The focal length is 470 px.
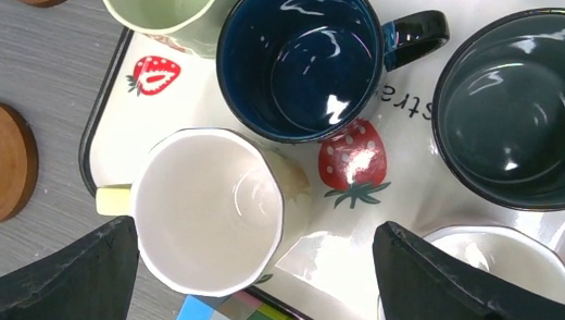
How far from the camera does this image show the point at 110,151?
0.36 m

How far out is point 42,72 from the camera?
0.39m

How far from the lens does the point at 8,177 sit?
15.38 inches

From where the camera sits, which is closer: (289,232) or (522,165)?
(289,232)

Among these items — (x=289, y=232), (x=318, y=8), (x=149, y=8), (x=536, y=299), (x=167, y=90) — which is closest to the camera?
(x=536, y=299)

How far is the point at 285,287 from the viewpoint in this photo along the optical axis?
1.080 feet

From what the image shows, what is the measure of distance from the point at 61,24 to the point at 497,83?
337 mm

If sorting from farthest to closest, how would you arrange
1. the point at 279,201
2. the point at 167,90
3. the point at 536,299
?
1. the point at 167,90
2. the point at 279,201
3. the point at 536,299

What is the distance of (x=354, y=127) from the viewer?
1.052 feet

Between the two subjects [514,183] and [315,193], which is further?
[315,193]

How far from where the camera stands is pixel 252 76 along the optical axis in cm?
29.3

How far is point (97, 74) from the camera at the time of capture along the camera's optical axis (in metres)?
0.38

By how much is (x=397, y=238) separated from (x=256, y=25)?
0.596 feet

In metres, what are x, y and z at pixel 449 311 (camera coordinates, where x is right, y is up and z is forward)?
(0.032, -0.029, 0.091)

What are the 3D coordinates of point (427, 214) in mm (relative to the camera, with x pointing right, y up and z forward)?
(94, -36, 309)

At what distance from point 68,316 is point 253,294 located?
24.7cm

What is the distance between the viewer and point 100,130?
36.6 centimetres

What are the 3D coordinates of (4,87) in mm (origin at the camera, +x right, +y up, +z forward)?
(-245, 64, 405)

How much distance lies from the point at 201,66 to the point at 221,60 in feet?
0.33

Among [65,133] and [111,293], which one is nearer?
[111,293]

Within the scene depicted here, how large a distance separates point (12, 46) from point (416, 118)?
1.129 feet

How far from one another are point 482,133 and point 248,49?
5.93 inches

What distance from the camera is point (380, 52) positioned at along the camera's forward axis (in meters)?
0.23
